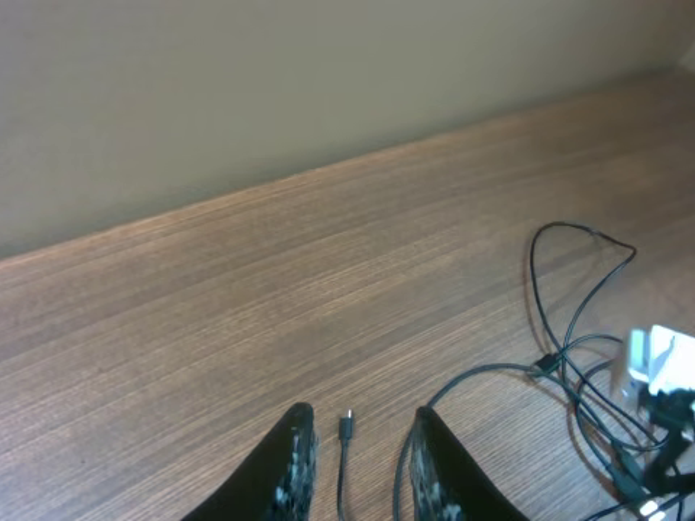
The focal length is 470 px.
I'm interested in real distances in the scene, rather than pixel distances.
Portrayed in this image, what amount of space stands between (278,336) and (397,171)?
0.255 metres

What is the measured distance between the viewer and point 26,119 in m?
0.364

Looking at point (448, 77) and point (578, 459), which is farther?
point (448, 77)

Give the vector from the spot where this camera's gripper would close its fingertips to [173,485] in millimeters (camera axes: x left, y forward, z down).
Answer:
(126, 239, 125)

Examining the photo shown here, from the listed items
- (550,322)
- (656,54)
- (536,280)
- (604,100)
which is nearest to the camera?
(550,322)

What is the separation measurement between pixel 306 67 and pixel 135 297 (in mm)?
265

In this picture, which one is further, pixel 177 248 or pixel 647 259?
pixel 647 259

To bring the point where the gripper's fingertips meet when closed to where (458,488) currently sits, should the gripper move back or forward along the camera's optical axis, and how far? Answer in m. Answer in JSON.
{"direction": "back", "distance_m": 0.034}

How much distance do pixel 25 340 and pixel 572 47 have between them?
0.720 m

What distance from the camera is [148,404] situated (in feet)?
1.203

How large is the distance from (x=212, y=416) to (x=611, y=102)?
722mm

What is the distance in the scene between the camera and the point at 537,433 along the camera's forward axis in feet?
1.257

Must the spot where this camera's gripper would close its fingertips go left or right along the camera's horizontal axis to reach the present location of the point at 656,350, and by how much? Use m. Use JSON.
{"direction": "right", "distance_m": 0.153}

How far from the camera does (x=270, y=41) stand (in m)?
0.415

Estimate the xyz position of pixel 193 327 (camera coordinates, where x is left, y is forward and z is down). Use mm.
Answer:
(132, 409, 58)

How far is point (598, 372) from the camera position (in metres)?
0.423

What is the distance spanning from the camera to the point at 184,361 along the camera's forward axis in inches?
15.36

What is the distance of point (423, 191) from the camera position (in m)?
0.540

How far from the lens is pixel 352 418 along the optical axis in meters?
0.375

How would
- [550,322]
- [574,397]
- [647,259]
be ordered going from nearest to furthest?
[574,397], [550,322], [647,259]

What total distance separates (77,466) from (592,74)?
0.816 metres

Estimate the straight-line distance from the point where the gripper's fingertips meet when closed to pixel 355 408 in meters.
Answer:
0.298

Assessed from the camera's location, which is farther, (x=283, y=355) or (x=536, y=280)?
(x=536, y=280)

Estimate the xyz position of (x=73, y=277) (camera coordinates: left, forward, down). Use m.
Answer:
(0.243, 0.426, 0.015)

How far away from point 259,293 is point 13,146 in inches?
8.84

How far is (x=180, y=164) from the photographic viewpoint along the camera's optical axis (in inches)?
18.36

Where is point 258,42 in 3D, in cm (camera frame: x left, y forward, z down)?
(7.7, 41.1, -18.9)
